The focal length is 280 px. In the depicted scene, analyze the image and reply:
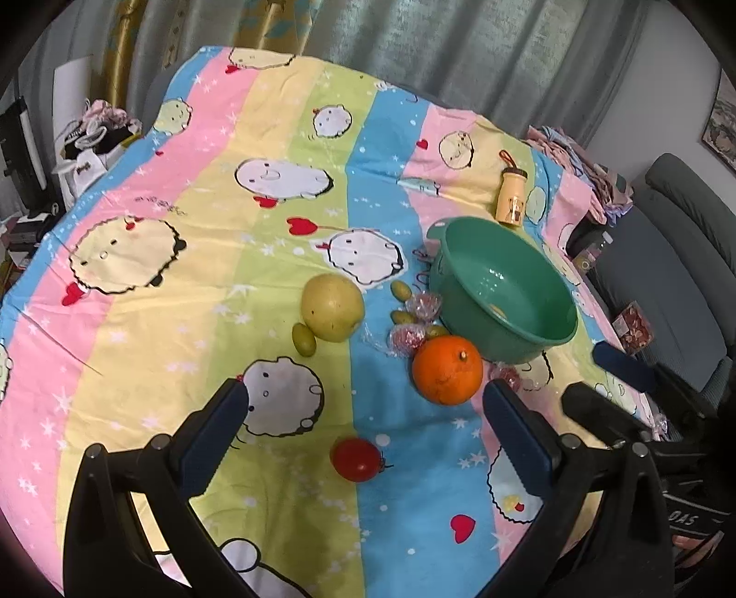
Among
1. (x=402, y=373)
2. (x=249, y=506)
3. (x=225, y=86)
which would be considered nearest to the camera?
(x=249, y=506)

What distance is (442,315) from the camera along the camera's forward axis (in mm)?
300

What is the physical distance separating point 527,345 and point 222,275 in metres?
0.32

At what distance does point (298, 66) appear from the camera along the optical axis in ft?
1.37

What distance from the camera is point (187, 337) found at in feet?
0.67

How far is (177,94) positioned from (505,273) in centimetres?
69.7

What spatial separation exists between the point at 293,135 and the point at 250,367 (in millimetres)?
467

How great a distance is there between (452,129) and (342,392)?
57.6cm

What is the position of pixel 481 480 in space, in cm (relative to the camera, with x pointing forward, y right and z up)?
(19.3, 9.7, -15.5)

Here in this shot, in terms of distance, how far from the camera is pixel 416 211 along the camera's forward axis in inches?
18.53

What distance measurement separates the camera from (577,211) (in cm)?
64.1

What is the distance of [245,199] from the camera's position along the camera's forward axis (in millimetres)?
349

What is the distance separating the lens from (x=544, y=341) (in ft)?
0.77

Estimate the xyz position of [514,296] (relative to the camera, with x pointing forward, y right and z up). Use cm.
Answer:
(38.8, 21.9, 0.6)

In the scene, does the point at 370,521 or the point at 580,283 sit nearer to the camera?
the point at 370,521

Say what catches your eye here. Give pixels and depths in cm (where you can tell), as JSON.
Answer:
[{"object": "green bowl", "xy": [487, 276], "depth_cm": 39.5}, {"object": "grey sofa", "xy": [681, 257]}, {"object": "yellow-green pear", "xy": [332, 307], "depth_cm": 22.7}, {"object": "red tomato", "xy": [356, 459], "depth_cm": 16.5}, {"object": "small yellow bottle", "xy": [511, 195], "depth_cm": 55.8}]

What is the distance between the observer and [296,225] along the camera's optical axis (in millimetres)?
347

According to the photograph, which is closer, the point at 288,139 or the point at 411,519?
the point at 411,519
